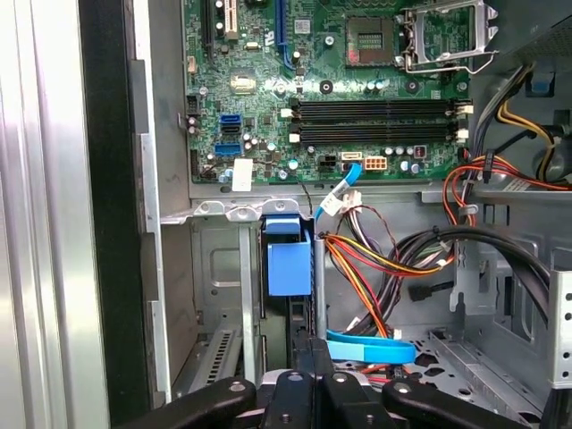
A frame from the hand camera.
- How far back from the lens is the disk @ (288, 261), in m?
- 0.172 meters.
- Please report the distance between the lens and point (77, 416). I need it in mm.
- 343 millimeters or so.
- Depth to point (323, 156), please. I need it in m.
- Around 0.297 meters.
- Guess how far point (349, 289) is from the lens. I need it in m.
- 0.333 meters.
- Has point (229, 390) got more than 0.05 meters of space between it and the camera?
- yes
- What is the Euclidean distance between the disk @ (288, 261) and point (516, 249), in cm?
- That's roughly 16.1 centimeters.
